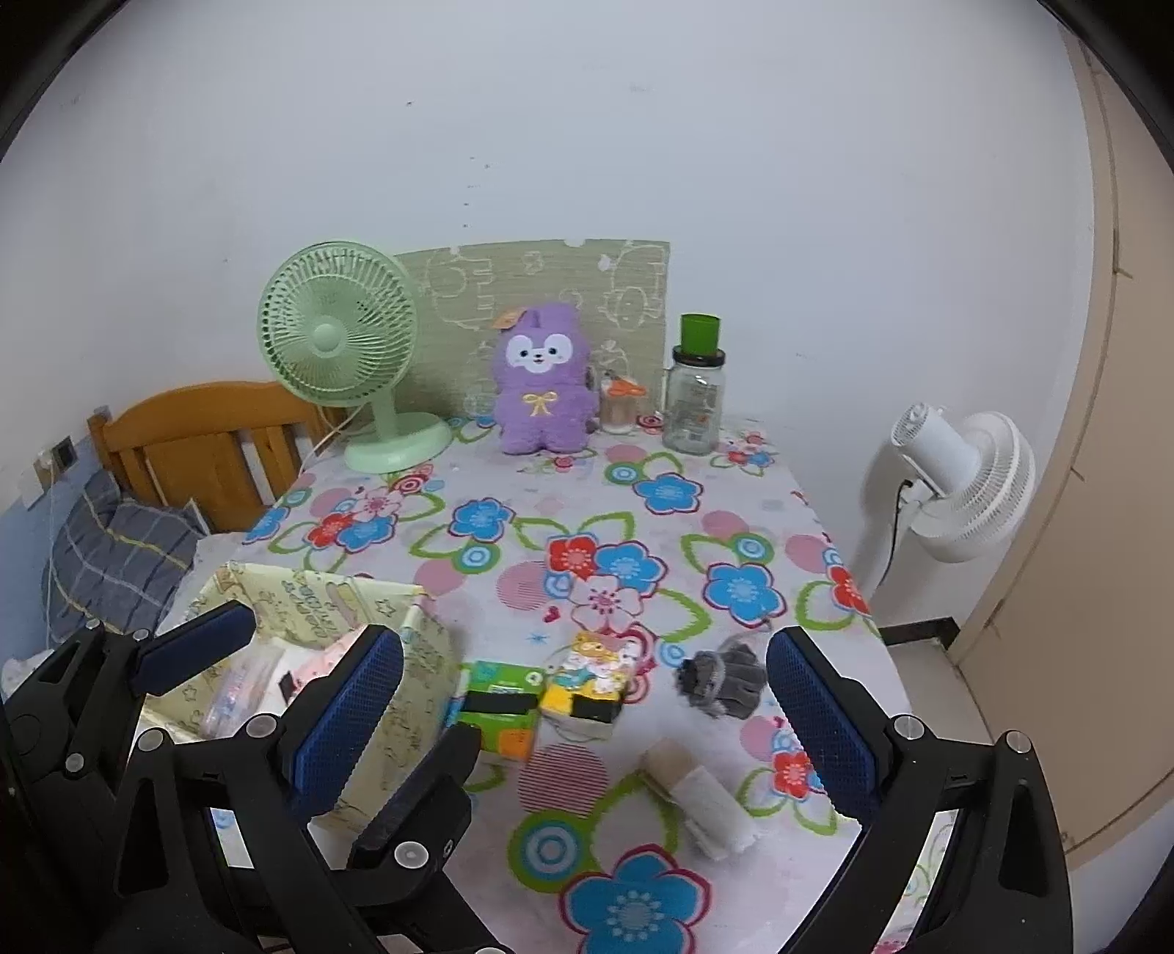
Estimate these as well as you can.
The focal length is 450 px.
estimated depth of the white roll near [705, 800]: 22.8 cm
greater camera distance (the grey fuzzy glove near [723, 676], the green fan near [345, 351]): the green fan
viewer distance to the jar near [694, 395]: 57.9 cm
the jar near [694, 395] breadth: 7.7 cm
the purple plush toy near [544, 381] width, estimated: 13.1 cm
